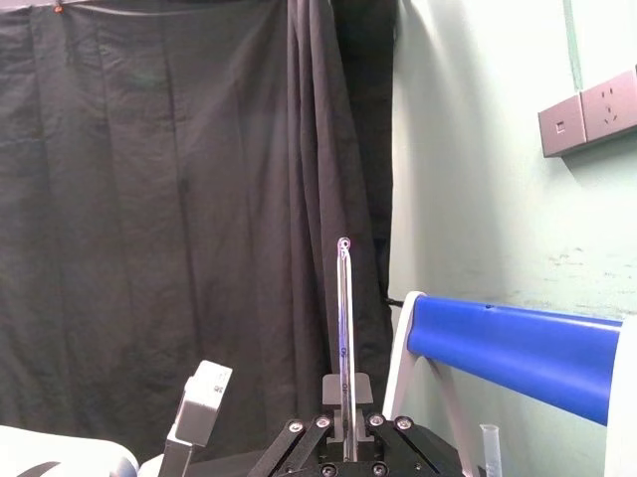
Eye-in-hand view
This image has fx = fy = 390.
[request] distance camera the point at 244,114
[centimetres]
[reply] approximately 117.5 cm
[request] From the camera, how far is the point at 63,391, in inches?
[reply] approximately 43.5 in
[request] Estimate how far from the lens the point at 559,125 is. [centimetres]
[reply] approximately 67.5 cm
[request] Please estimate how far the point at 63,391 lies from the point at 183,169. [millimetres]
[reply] approximately 720 mm
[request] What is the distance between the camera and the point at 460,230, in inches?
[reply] approximately 40.4 in
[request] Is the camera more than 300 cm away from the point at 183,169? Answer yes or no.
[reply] no
